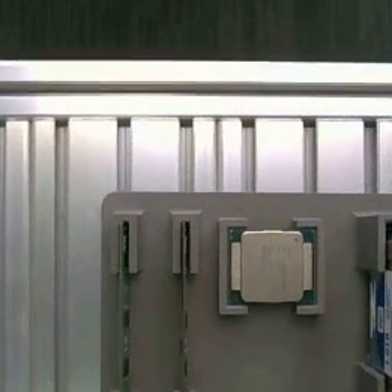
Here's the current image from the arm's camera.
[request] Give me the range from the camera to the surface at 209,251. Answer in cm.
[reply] approx. 36.9 cm
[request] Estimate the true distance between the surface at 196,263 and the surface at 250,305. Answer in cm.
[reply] approx. 4.9 cm
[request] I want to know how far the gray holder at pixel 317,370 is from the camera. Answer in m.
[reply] approx. 0.367 m
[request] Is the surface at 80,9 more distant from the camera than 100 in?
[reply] no
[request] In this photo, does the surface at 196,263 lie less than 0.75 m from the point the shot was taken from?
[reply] yes
